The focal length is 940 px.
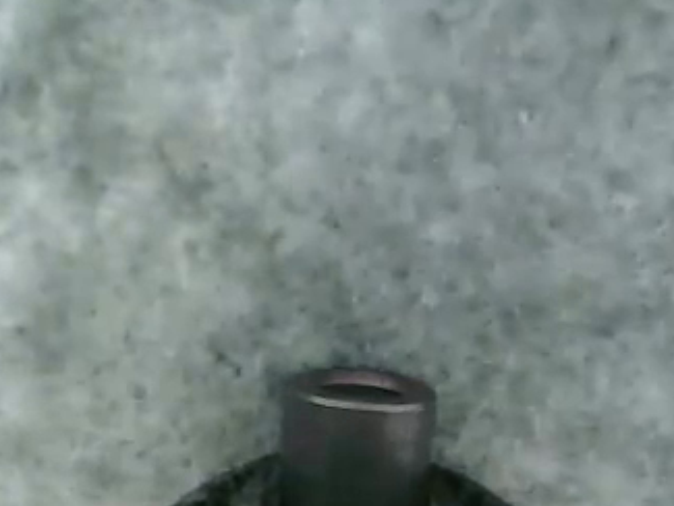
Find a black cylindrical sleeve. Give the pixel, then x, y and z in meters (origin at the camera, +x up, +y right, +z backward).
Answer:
[353, 440], at (-0.021, 0.002, -0.104)

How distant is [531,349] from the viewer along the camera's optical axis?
115mm

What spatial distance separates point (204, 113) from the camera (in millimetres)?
113

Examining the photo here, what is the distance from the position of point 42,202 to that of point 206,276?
0.02 m

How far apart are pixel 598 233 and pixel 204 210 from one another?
0.157 ft

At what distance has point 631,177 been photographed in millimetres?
113

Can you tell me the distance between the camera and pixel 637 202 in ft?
0.37

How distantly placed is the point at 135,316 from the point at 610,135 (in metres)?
0.06

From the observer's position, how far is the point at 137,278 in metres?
0.12

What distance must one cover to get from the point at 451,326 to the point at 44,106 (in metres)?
0.06

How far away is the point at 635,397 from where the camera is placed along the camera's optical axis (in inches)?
4.54

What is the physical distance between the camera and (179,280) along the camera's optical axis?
0.12 metres

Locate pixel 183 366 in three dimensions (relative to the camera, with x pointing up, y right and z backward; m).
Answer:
(-0.014, -0.019, -0.117)

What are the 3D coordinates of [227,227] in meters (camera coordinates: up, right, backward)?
(0.003, -0.013, -0.115)

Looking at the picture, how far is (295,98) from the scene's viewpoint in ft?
0.37
